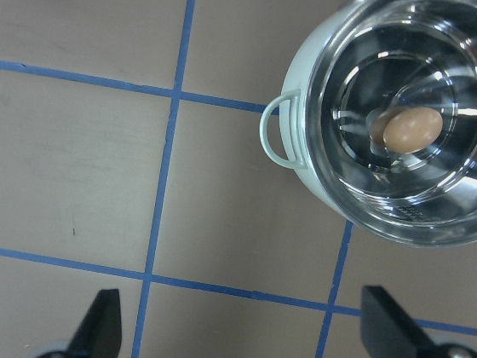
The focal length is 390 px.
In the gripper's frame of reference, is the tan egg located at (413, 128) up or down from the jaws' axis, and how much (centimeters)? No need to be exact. 6 centimeters up
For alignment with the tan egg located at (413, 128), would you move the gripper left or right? Right
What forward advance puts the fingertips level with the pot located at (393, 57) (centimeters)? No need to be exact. 27 centimeters
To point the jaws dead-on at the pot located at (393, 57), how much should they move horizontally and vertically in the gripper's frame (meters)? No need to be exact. 0.19 meters to the right and 0.13 meters up
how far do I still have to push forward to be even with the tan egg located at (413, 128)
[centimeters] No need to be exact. 24 centimeters
